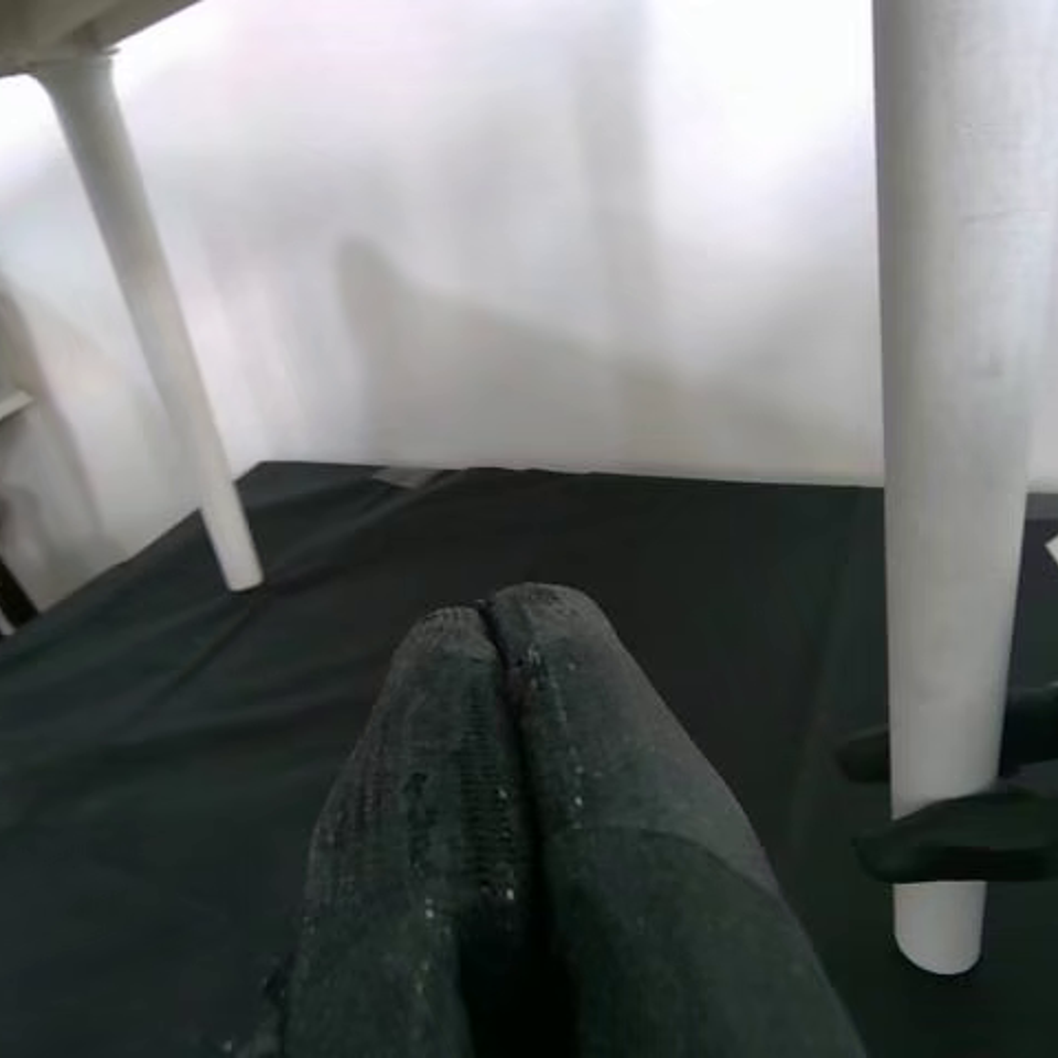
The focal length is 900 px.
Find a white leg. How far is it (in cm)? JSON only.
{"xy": [80, 82], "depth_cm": 49.0}
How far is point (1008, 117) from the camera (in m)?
0.179
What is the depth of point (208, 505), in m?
0.667
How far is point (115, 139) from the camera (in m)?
0.517
